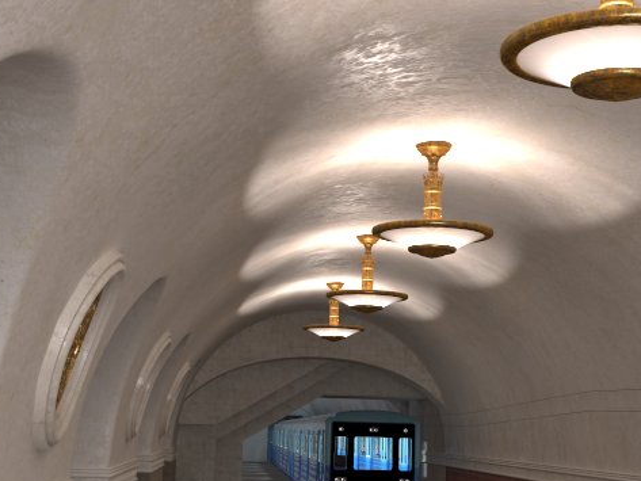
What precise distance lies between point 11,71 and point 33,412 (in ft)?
9.08

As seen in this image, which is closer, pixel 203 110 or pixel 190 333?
pixel 203 110

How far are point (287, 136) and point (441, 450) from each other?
59.0 ft

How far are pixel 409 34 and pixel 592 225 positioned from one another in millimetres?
4512

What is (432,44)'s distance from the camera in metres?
7.30

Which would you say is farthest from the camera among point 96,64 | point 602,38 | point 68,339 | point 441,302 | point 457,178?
point 441,302

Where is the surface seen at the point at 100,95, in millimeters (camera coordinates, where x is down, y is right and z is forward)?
(-569, -862, 4752)

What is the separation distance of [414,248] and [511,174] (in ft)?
4.64

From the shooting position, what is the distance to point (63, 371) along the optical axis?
7088mm

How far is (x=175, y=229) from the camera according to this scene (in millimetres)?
8695

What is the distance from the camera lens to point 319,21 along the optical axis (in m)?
6.16

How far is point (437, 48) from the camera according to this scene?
24.3 ft

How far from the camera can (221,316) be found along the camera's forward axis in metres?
18.1

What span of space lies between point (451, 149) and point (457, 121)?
92cm

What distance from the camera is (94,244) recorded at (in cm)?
645

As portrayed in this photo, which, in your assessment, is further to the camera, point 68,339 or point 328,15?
point 68,339

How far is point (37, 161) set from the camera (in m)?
4.88

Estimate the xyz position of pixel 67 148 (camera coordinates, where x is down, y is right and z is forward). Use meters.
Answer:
(-0.37, -1.02, 4.85)

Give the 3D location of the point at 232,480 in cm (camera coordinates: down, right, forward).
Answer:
(519, -190, 2598)

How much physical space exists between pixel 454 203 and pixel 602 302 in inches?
73.7

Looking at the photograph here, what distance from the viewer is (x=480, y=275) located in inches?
600

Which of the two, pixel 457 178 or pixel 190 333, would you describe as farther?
pixel 190 333

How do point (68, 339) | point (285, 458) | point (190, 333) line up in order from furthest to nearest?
1. point (285, 458)
2. point (190, 333)
3. point (68, 339)
